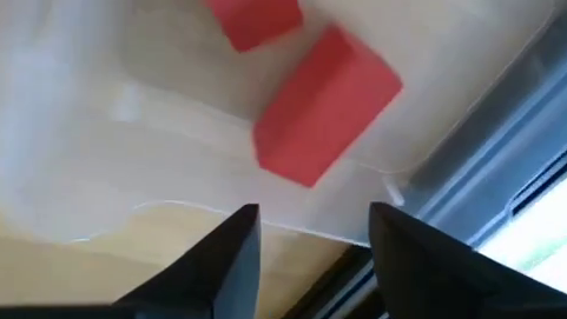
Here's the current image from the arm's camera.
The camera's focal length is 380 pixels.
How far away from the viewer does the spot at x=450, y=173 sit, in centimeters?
21.3 centimeters
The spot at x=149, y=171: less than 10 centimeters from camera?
nope
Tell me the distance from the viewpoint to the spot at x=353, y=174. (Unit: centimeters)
22.2 centimeters
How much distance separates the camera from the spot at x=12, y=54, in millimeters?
148 millimeters
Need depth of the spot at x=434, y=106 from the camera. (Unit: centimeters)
20.0 centimeters
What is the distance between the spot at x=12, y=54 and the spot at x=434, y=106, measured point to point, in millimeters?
193 millimeters
